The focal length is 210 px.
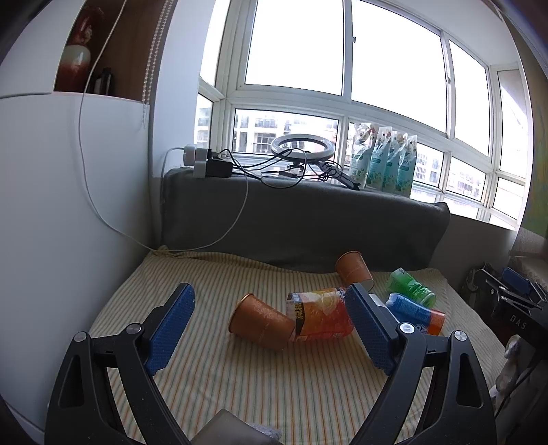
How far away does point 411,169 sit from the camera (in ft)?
1.97

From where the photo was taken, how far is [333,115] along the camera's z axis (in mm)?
1081

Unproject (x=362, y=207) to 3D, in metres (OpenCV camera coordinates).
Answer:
(0.228, -0.049, 0.488)

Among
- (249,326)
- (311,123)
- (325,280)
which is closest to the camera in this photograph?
(249,326)

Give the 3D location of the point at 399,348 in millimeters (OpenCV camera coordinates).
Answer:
(49, 46, 59)

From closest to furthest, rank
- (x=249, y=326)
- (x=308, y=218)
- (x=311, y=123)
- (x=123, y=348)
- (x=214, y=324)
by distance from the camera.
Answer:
(x=123, y=348)
(x=249, y=326)
(x=214, y=324)
(x=308, y=218)
(x=311, y=123)

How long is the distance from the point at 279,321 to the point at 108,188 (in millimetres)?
409

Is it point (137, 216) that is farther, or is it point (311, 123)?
point (311, 123)

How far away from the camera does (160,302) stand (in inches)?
13.13

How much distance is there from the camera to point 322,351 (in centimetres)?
27.6

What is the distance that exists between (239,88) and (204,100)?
24.5 centimetres

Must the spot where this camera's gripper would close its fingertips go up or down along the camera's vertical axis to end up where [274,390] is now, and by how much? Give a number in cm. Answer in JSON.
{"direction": "down", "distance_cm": 17.4}

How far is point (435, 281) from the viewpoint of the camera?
1.437 feet

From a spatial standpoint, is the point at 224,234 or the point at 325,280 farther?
the point at 224,234

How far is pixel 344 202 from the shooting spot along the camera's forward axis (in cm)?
48.4

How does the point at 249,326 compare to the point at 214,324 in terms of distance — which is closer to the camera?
the point at 249,326

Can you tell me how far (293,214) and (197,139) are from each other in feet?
2.49

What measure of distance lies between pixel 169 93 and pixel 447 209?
2.963 ft

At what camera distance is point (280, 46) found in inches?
36.59

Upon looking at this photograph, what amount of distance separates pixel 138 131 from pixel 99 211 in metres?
0.21

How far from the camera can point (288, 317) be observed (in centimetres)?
29.5

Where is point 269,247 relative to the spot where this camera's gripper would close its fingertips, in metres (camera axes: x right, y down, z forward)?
(-0.003, 0.015, 0.384)

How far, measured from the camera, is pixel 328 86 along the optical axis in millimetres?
1026

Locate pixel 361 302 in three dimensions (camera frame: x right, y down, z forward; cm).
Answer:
(4.4, 3.6, 9.0)

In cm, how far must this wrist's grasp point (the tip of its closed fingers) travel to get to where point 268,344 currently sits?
18.1

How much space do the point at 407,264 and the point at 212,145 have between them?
109.9 cm

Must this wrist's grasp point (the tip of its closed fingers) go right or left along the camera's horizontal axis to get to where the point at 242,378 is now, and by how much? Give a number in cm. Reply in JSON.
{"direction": "left", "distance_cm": 3.7}
